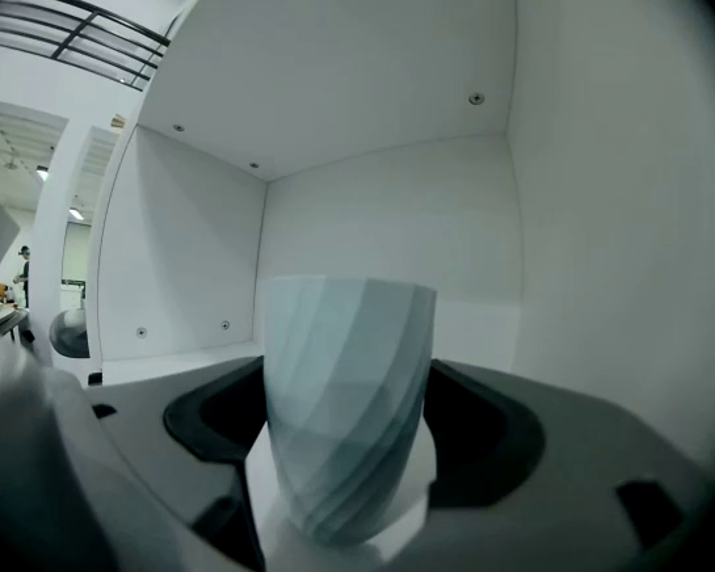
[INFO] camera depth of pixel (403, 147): 8.3 in.
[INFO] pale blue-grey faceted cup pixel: (347, 407)
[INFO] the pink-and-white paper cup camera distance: Not in frame.
